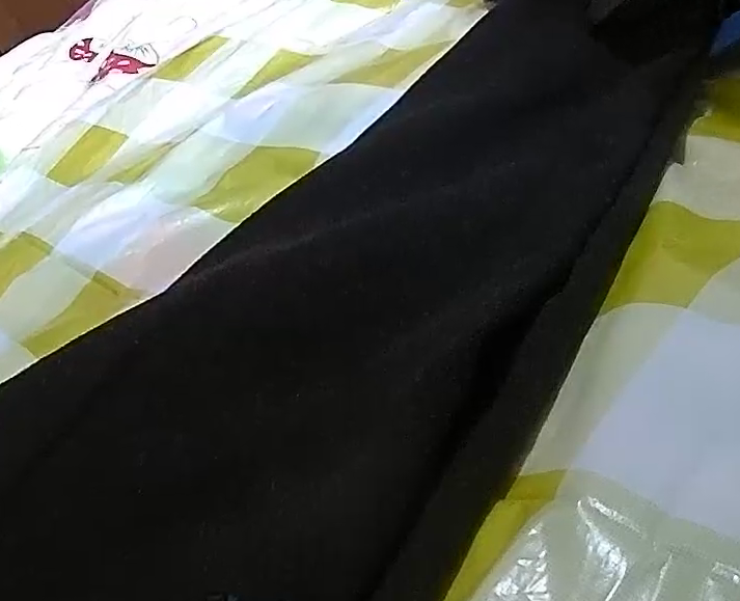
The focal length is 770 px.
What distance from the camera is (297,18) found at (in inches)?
22.21

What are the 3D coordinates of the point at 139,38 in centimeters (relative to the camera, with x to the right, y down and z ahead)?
(-22.3, -27.4, 73.5)

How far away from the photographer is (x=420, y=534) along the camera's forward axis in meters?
0.17

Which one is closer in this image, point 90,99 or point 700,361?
point 700,361

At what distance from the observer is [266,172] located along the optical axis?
383mm

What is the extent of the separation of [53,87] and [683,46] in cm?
63.2

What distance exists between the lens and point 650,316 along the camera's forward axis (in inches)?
7.94

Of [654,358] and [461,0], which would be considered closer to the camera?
[654,358]

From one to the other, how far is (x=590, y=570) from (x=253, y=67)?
1.474 ft

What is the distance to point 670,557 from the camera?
138 mm

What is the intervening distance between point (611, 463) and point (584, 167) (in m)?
0.12

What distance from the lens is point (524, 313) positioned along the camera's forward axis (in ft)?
0.67

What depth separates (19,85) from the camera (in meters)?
0.84

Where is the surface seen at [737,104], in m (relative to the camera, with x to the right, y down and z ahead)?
(0.143, -0.080, 0.270)

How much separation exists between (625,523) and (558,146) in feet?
0.48

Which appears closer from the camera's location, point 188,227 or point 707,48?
point 707,48

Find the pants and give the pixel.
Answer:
(265, 356)

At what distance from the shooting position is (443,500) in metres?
0.17
